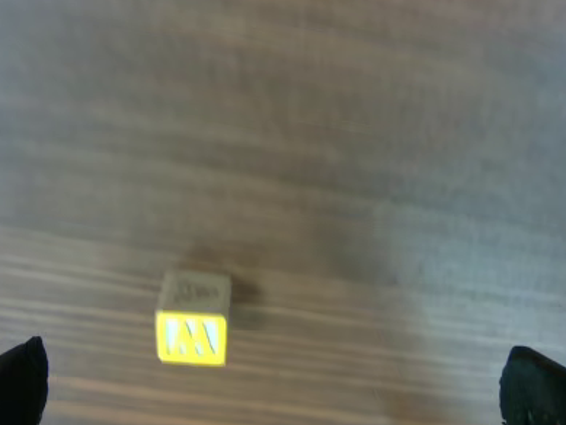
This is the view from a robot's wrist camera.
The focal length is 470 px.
[INFO] pixel (197, 392) depth from viewpoint: 10.6 inches
[INFO] distance from pixel (197, 392) to pixel (34, 267): 4.5 inches
[INFO] sensor-to-pixel (34, 267) distance: 8.7 inches
